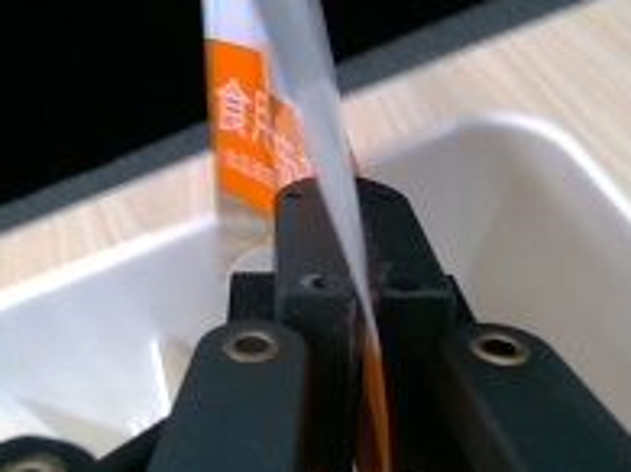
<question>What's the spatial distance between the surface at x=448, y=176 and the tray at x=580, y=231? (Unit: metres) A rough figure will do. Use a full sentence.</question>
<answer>As the crow flies, the surface at x=448, y=176 to the tray at x=580, y=231 is 0.04 m.</answer>
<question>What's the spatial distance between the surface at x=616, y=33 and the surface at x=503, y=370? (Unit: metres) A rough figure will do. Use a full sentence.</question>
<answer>As the crow flies, the surface at x=616, y=33 to the surface at x=503, y=370 is 0.32 m.</answer>
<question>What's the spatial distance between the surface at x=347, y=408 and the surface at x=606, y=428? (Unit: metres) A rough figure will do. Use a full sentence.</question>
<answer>As the crow flies, the surface at x=347, y=408 to the surface at x=606, y=428 is 0.03 m.</answer>
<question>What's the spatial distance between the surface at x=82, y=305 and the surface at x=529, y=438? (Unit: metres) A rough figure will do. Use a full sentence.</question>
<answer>As the crow flies, the surface at x=82, y=305 to the surface at x=529, y=438 is 0.15 m.</answer>
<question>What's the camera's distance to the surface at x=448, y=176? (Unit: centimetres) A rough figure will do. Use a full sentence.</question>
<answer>In camera coordinates, the surface at x=448, y=176 has a depth of 20 cm.</answer>
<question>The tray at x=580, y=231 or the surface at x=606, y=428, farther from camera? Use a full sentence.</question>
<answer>Of the tray at x=580, y=231 and the surface at x=606, y=428, the more distant from the viewpoint is the tray at x=580, y=231.</answer>
